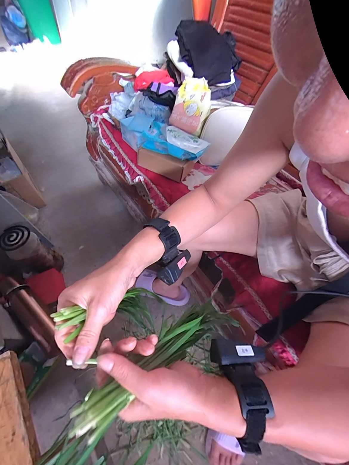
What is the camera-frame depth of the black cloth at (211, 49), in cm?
76.9
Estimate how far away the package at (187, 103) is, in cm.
67.6
